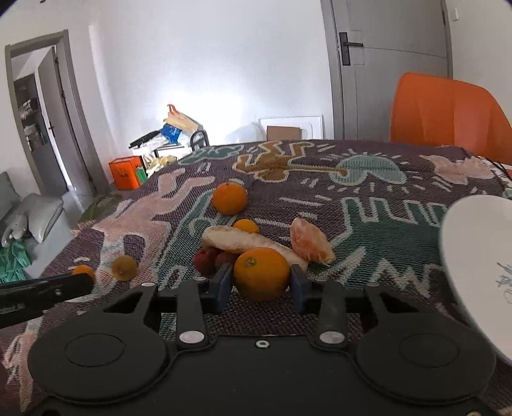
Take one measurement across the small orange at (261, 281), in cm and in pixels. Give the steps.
Physical size ≈ 3.0 cm
Edges: (261, 247), (261, 301)
Size in the image = 301 - 247 = 54 px
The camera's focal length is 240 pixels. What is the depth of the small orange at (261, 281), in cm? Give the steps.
Distance = focal length · physical size / size in the image = 240 · 3.0 / 54 = 13.3 cm
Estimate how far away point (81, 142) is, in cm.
201.6
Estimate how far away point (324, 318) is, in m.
0.07
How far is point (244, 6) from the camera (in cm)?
118.9
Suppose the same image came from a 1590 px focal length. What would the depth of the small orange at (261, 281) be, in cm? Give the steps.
Distance = focal length · physical size / size in the image = 1590 · 3.0 / 54 = 88.3 cm
